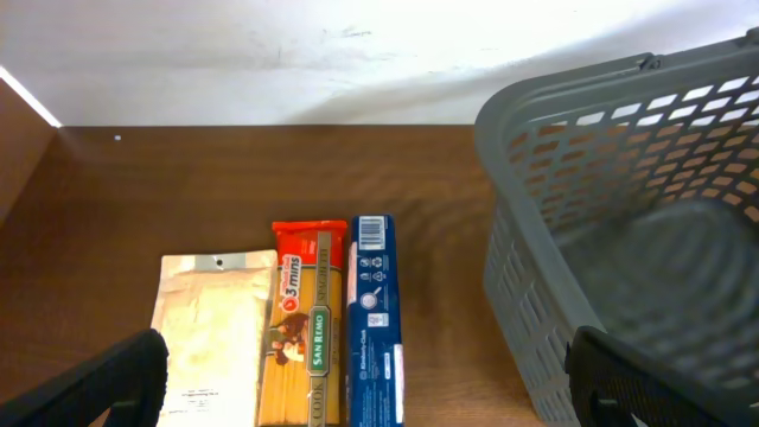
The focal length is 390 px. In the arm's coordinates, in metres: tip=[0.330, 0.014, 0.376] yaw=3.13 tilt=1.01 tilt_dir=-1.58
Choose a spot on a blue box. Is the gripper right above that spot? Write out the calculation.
Blue box: pixel (374, 320)
Spot straight below the gripper: below the picture
Offset right in the picture ≈ -0.008 m
Offset up in the picture ≈ 0.099 m
Picture right, in the arm's axes = (cos(yaw), sin(yaw)) = (cos(3.13), sin(3.13)) = (-1.000, 0.012)
Picture up, in the arm's axes = (-sin(yaw), cos(yaw)) = (-0.012, -1.000)
Move = offset right × picture right + offset up × picture up = -0.008 × (-1.000, 0.012) + 0.099 × (-0.012, -1.000) = (0.007, -0.099) m
New position = tip + move = (0.330, 0.014) + (0.007, -0.099) = (0.337, -0.085) m
Length of the move = √(0.007² + (-0.099)²) = 0.099 m
Lined up (within 0.02 m)? 0.099 ≥ 0.02, so no
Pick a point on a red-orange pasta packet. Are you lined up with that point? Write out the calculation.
Red-orange pasta packet: pixel (311, 338)
Spot straight below the gripper: below the picture
Offset right in the picture ≈ -0.082 m
Offset up in the picture ≈ 0.089 m
Picture right, in the arm's axes = (cos(yaw), sin(yaw)) = (cos(3.13), sin(3.13)) = (-1.000, 0.012)
Picture up, in the arm's axes = (-sin(yaw), cos(yaw)) = (-0.012, -1.000)
Move = offset right × picture right + offset up × picture up = -0.082 × (-1.000, 0.012) + 0.089 × (-0.012, -1.000) = (0.081, -0.090) m
New position = tip + move = (0.330, 0.014) + (0.081, -0.090) = (0.411, -0.076) m
Length of the move = √(0.081² + (-0.090)²) = 0.121 m
Lined up (within 0.02 m)? 0.121 ≥ 0.02, so no
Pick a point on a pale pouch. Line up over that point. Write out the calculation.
Pale pouch: pixel (215, 338)
Spot straight below the gripper: below the picture
Offset right in the picture ≈ -0.200 m
Offset up in the picture ≈ 0.091 m
Picture right, in the arm's axes = (cos(yaw), sin(yaw)) = (cos(3.13), sin(3.13)) = (-1.000, 0.012)
Picture up, in the arm's axes = (-sin(yaw), cos(yaw)) = (-0.012, -1.000)
Move = offset right × picture right + offset up × picture up = -0.200 × (-1.000, 0.012) + 0.091 × (-0.012, -1.000) = (0.199, -0.093) m
New position = tip + move = (0.330, 0.014) + (0.199, -0.093) = (0.529, -0.079) m
Length of the move = √(0.199² + (-0.093)²) = 0.220 m
Lined up before the move (within 0.02 m)? 0.220 ≥ 0.02, so no
